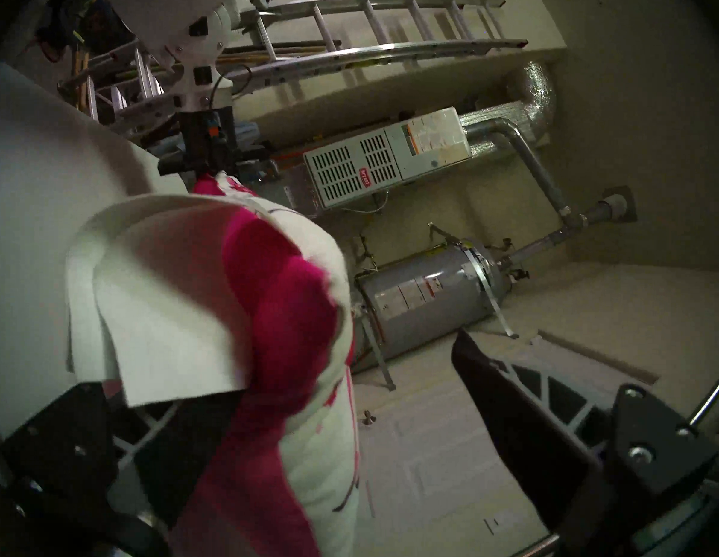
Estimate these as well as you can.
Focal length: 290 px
As the crow flies, the surface at [636, 310] to the surface at [468, 253] is 1.11 metres.
In camera coordinates, the surface at [409, 324] has a depth of 1.96 metres.
Ranking the surface at [468, 253] and the surface at [400, 196] by depth, the farther comes out as the surface at [400, 196].
